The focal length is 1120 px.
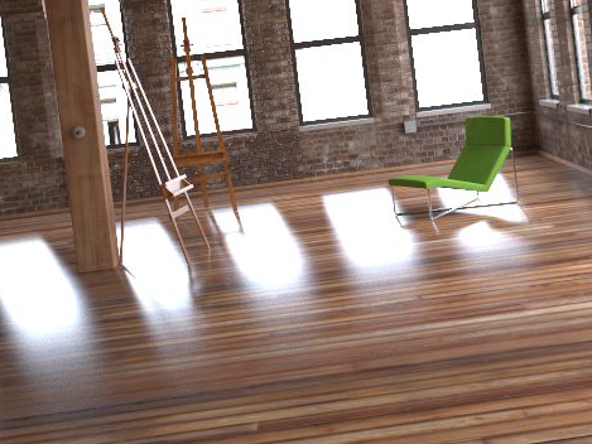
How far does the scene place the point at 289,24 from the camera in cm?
1398

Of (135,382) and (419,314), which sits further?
(419,314)

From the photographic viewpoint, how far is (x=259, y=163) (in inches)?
554

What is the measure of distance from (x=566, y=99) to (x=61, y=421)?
8.10m

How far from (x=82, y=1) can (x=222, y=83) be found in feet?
16.7

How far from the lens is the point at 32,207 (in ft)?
46.6

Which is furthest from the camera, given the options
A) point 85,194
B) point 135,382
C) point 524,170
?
point 524,170

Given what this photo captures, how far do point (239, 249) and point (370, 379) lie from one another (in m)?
4.33

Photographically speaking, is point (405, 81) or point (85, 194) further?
point (405, 81)

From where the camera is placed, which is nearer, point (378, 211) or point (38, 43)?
point (378, 211)

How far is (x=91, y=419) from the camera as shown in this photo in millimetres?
5330

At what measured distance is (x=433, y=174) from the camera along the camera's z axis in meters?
13.0

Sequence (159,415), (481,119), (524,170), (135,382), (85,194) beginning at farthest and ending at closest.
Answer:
(524,170), (481,119), (85,194), (135,382), (159,415)

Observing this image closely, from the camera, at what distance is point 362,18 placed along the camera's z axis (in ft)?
45.5

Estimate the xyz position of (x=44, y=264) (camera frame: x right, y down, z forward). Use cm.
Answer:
(-218, 35, 1013)

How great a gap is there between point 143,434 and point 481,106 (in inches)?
382

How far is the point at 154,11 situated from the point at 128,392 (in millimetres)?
8896

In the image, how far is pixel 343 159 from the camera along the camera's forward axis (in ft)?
46.2

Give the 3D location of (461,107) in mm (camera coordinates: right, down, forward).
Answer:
(2082, -1428, 13953)

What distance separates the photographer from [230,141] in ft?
46.1

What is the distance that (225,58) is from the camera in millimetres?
14065

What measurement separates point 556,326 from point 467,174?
4513 mm

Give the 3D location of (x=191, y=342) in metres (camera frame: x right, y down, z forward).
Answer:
(-0.58, 0.67, 6.52)
